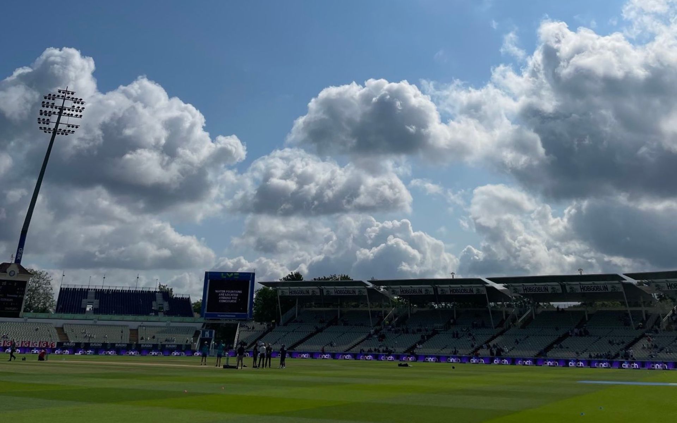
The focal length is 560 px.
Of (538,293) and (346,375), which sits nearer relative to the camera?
(346,375)

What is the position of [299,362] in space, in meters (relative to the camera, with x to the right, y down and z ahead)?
(-4.09, 15.69, 58.22)

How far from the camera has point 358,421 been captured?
15227mm

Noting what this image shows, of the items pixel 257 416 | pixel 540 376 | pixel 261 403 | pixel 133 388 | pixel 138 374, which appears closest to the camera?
pixel 257 416

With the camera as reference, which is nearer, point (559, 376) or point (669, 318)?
point (559, 376)

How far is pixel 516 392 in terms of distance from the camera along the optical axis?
25266 millimetres

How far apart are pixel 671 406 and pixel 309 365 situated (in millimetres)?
34888

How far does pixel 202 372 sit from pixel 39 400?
59.1ft

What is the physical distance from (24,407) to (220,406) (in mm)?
5615

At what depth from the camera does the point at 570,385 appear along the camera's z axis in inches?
1220

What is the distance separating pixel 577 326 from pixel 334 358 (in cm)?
3366

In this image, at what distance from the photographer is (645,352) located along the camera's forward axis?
2549 inches

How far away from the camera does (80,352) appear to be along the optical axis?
229 feet

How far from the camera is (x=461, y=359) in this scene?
6894cm

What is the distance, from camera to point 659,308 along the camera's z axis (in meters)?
75.0

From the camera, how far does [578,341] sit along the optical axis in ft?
235

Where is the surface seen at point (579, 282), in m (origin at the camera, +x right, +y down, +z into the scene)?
(32.03, 9.40, 74.31)

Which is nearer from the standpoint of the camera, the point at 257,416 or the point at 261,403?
the point at 257,416

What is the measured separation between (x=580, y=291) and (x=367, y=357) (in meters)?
30.2

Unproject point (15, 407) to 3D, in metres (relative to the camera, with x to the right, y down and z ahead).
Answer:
(-9.39, 5.69, 16.25)

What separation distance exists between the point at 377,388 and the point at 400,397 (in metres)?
4.26

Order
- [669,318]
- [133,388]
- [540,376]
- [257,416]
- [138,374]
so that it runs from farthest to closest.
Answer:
[669,318], [540,376], [138,374], [133,388], [257,416]

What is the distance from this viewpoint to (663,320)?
71.7 m
